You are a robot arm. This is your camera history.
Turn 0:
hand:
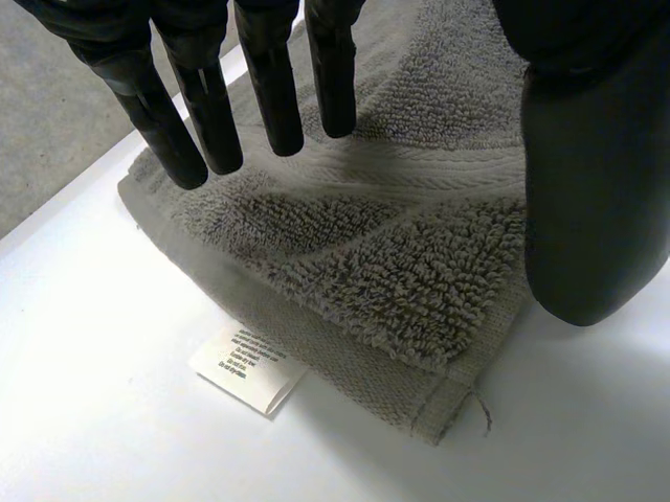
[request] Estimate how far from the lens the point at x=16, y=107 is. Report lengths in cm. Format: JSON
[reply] {"estimate_cm": 56.1}
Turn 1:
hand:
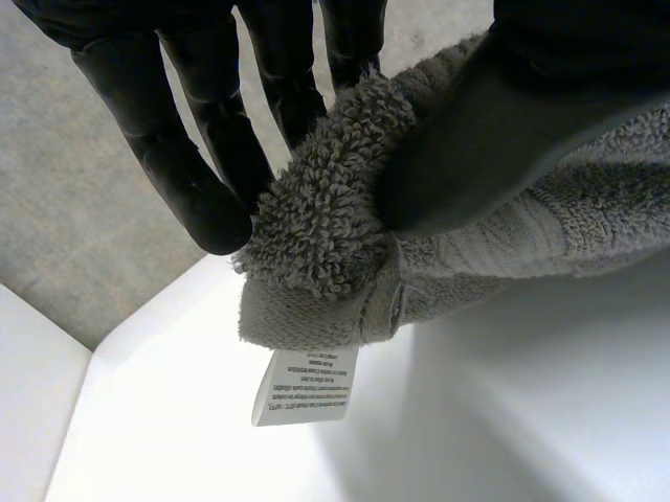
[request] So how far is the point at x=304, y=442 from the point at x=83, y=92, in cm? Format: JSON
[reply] {"estimate_cm": 57.5}
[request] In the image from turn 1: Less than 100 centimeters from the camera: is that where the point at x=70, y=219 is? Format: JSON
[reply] {"estimate": true}
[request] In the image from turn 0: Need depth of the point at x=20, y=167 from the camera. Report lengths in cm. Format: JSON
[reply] {"estimate_cm": 58.0}
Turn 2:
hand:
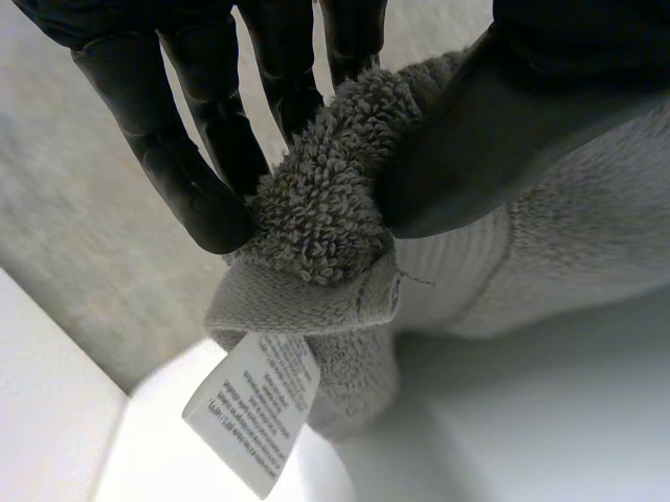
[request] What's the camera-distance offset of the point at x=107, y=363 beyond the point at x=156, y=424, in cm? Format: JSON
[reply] {"estimate_cm": 12.0}
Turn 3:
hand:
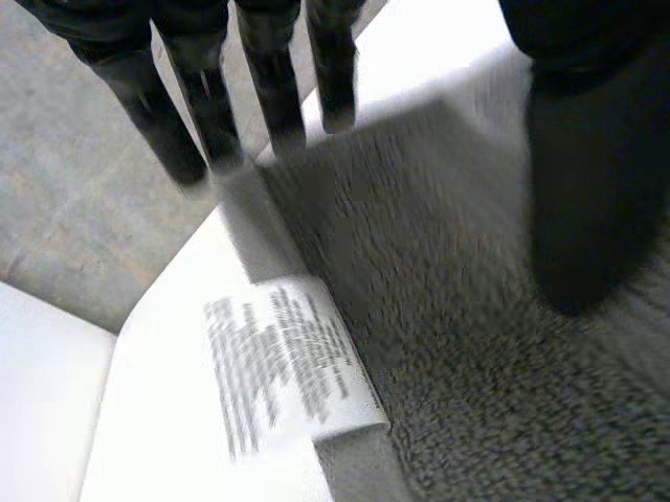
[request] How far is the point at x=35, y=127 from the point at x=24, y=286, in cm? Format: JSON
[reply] {"estimate_cm": 19.1}
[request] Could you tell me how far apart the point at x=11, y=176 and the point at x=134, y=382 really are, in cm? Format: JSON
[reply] {"estimate_cm": 26.8}
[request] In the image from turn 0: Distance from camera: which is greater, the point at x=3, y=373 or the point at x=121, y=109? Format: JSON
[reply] {"estimate": "point at x=121, y=109"}
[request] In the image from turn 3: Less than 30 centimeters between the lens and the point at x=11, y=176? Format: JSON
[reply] {"estimate": false}
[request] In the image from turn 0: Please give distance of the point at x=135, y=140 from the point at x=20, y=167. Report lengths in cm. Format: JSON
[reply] {"estimate_cm": 17.8}
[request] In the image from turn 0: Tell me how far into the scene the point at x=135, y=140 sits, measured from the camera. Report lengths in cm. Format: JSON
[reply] {"estimate_cm": 56.2}
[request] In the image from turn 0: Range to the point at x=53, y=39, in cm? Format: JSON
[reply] {"estimate_cm": 56.7}
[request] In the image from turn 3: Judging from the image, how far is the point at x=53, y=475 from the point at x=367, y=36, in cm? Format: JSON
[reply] {"estimate_cm": 52.2}
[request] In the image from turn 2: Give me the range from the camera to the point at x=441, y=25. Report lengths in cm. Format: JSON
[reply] {"estimate_cm": 63.8}
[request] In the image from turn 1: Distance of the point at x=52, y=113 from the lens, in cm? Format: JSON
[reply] {"estimate_cm": 57.2}
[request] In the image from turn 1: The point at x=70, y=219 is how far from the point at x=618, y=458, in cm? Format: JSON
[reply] {"estimate_cm": 70.3}
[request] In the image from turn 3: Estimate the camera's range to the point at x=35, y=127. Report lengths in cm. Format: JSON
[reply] {"estimate_cm": 42.9}
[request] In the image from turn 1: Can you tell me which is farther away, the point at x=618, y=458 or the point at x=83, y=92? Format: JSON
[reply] {"estimate": "point at x=83, y=92"}
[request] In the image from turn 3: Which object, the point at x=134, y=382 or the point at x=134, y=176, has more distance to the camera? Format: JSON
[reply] {"estimate": "point at x=134, y=176"}
